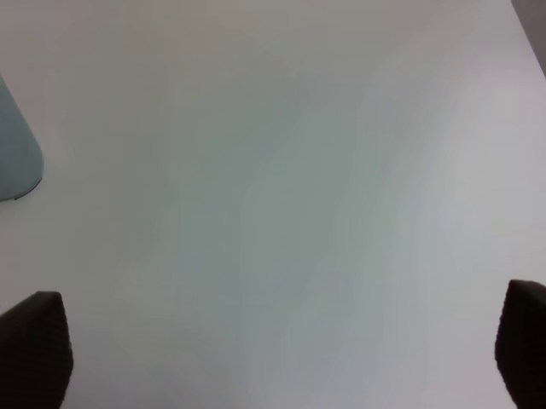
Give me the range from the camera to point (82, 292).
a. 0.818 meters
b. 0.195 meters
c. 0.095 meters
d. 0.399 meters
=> d
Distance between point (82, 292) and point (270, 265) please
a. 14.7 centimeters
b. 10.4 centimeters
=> a
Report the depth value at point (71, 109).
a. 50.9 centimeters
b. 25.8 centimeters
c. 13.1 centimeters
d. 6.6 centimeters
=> a
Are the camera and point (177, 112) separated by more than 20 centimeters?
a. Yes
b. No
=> a
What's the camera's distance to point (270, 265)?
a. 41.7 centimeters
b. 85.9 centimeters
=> a
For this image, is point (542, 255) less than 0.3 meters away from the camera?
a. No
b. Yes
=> a
